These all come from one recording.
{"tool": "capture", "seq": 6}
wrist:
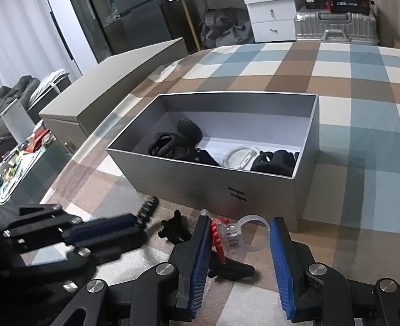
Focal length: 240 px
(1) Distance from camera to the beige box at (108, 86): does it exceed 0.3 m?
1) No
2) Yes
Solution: 2)
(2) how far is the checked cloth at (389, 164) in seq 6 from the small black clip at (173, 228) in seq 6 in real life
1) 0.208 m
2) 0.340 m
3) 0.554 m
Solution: 1)
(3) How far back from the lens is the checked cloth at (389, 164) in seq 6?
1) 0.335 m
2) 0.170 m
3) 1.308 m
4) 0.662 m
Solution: 2)
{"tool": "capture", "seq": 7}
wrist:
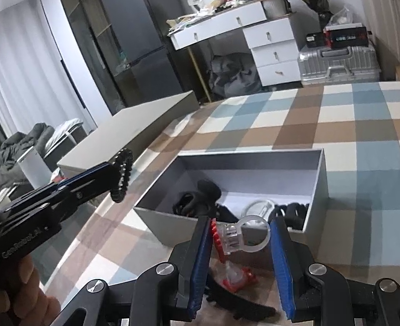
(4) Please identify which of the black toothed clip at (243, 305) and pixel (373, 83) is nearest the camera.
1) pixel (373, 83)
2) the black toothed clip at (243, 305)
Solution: 2)
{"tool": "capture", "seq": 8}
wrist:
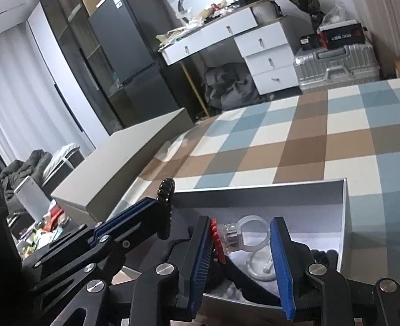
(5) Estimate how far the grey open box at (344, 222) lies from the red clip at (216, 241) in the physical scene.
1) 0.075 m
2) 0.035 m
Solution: 1)
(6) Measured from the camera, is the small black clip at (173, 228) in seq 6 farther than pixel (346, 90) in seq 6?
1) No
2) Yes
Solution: 1)
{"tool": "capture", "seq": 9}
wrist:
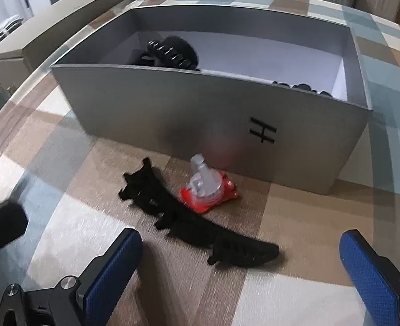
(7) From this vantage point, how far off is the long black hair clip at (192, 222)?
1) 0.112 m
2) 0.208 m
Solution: 1)
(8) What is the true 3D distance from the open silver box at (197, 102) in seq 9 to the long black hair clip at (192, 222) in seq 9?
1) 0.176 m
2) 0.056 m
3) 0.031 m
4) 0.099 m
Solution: 2)
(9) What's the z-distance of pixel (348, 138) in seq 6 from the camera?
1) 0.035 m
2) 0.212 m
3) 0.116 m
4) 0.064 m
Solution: 2)
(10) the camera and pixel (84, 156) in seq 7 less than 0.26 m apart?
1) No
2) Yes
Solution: 1)
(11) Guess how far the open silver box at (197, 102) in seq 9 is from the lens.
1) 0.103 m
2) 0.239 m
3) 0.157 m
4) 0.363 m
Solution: 1)
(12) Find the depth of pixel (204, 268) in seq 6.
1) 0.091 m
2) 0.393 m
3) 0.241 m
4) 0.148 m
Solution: 1)
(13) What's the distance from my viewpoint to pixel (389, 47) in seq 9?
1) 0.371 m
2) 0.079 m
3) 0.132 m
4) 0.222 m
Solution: 4)
